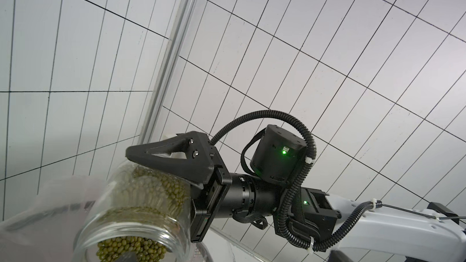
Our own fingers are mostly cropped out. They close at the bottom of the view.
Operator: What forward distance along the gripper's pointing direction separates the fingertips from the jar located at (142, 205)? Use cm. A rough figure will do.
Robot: 5 centimetres
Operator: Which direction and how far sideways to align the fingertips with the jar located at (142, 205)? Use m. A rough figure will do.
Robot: left: 0.07 metres
